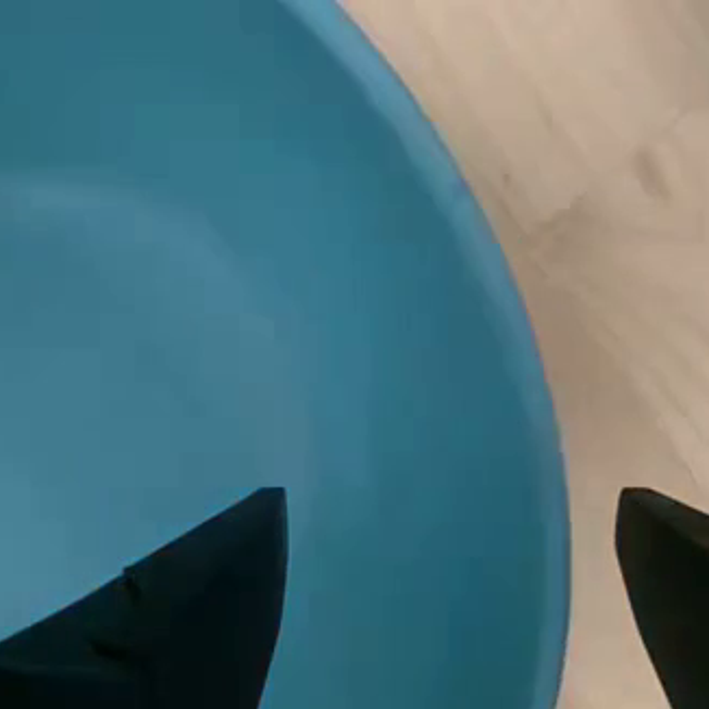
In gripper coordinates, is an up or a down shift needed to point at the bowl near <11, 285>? up
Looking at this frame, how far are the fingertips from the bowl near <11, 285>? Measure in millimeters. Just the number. 93
